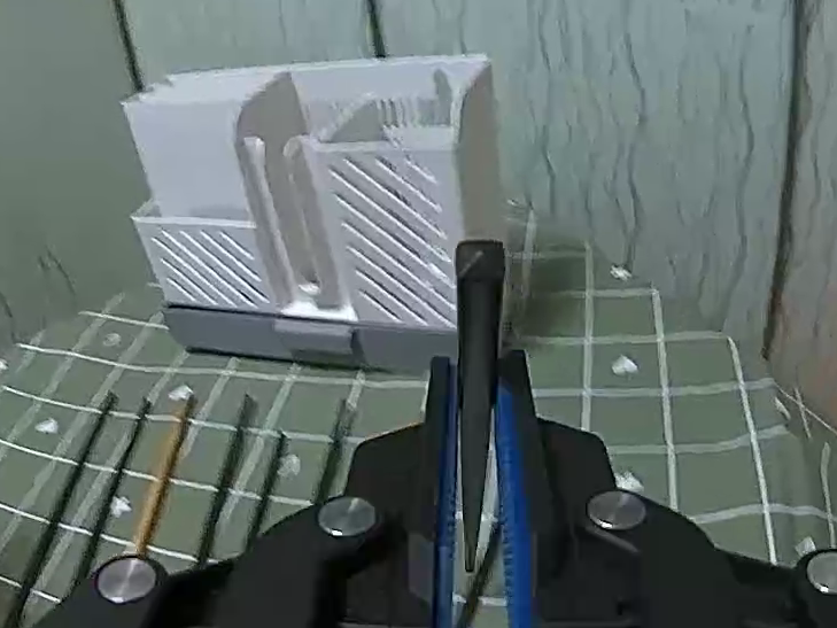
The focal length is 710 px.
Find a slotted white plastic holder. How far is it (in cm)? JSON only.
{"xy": [305, 219], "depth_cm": 41.0}
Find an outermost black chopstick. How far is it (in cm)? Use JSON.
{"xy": [25, 588], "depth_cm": 30.1}
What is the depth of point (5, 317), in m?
0.82
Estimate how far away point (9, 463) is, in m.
0.39
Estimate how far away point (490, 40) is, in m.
0.72
